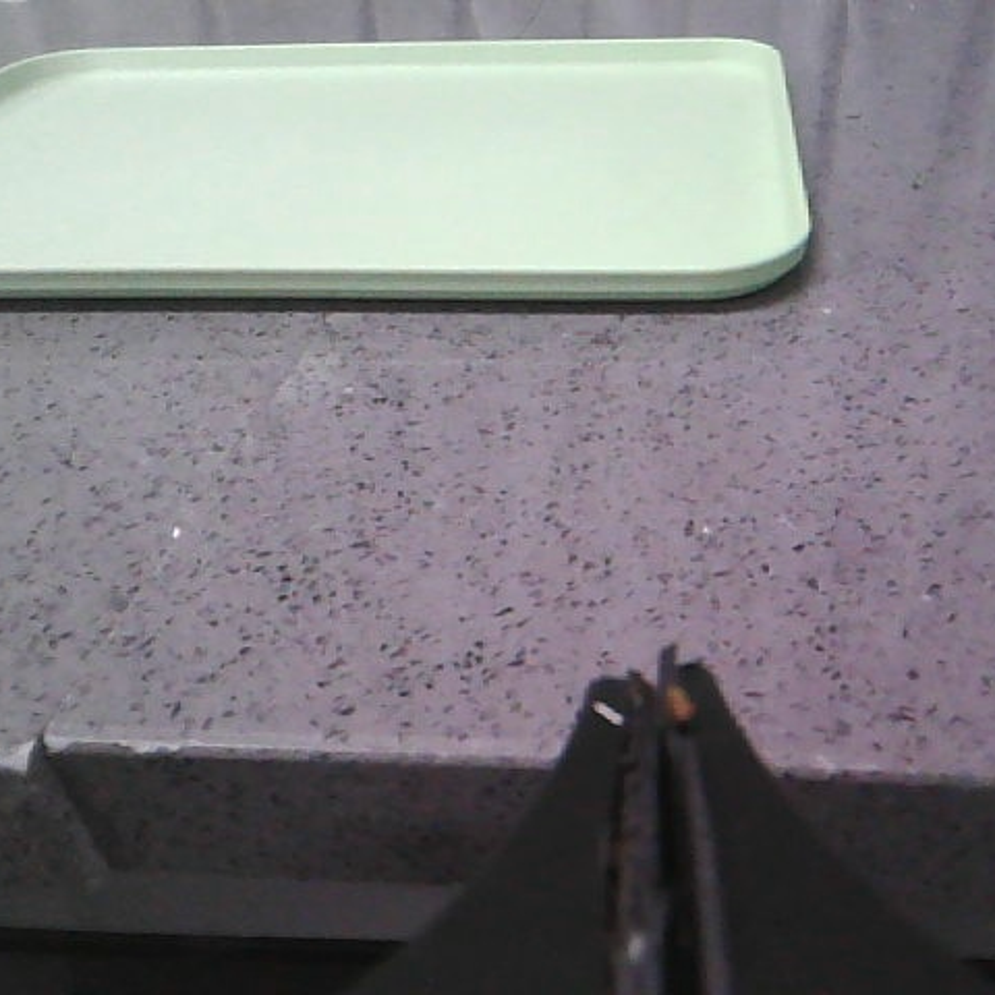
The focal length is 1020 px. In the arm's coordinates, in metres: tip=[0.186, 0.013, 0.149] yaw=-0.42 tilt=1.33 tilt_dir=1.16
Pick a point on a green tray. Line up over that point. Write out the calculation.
Green tray: at (550, 171)
Where the gripper would land: (678, 972)
Gap right in the picture ~ -0.038 m
Gap up in the picture ~ 0.311 m
Picture right, in the arm's axes = (cos(yaw), sin(yaw)) = (cos(-0.42), sin(-0.42)) = (0.913, -0.408)
Picture up, in the arm's axes = (-sin(yaw), cos(yaw)) = (0.408, 0.913)
Move = gap right * picture right + gap up * picture up = -0.038 * (0.913, -0.408) + 0.311 * (0.408, 0.913) = (0.092, 0.299) m
New position = tip + move = (0.186, 0.013) + (0.092, 0.299) = (0.278, 0.312) m
Length of the move = sqrt(0.092**2 + 0.299**2) = 0.313 m
Lined up already (within 0.02 m)? 0.313 >= 0.02, so no
